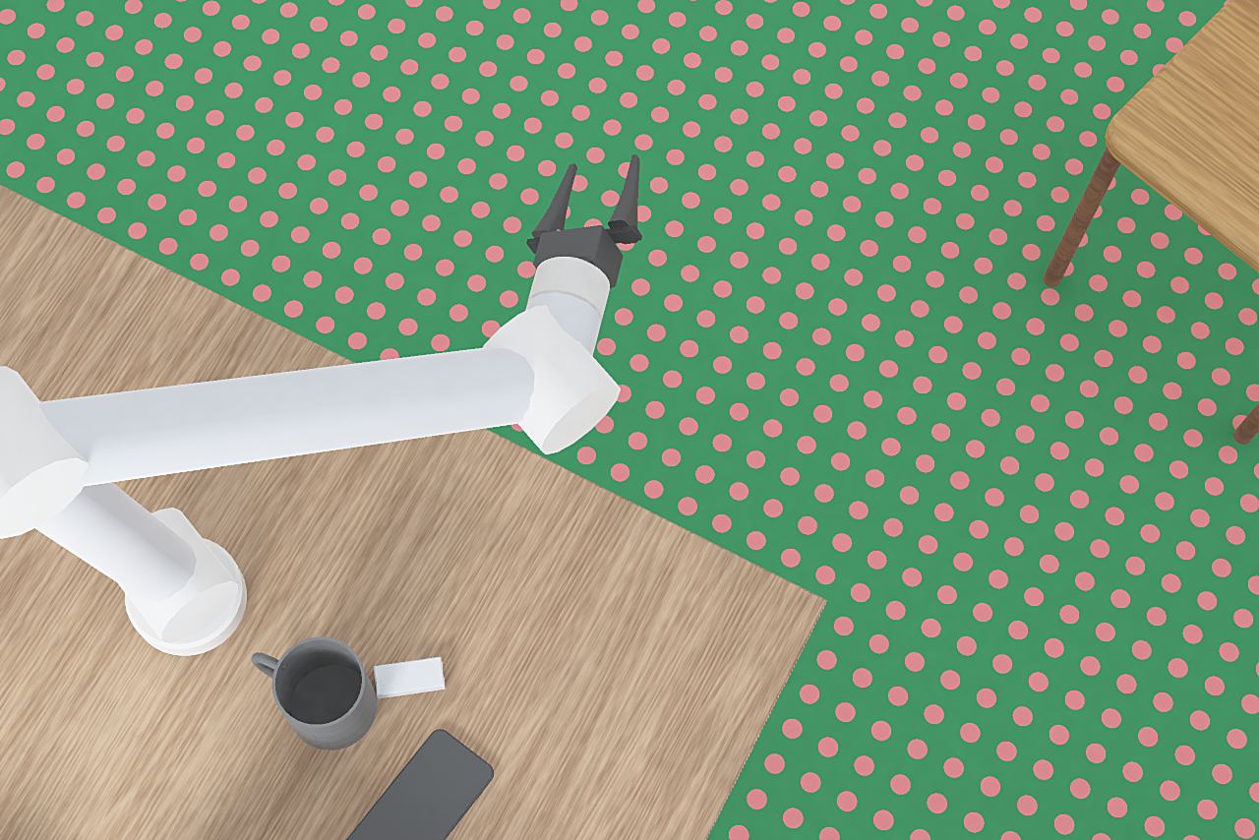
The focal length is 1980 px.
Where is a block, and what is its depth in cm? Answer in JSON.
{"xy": [409, 678], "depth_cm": 197.3}
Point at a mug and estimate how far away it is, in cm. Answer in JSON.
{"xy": [322, 691], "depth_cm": 197.9}
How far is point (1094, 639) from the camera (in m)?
2.924
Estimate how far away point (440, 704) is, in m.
1.980
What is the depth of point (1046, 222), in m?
3.168
